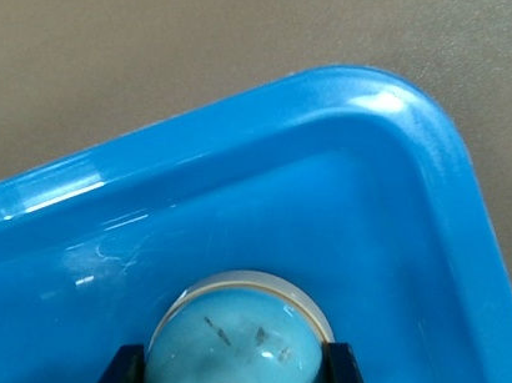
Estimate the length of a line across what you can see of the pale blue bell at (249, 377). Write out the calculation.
True span ~ 5.3 cm
Opposite edges: (145, 374), (325, 380)
Span in the image = sqrt((325 - 145)**2 + (380 - 374)**2) = 180 px
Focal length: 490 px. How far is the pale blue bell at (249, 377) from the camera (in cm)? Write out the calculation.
Depth = focal length * true span / span in the image = 490 * 5.3 / 180 = 14.4 cm
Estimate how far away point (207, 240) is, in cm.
17.2
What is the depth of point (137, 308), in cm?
17.6
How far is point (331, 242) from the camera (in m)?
0.167
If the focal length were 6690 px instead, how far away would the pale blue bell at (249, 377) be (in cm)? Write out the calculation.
Depth = focal length * true span / span in the image = 6690 * 5.3 / 180 = 197.0 cm
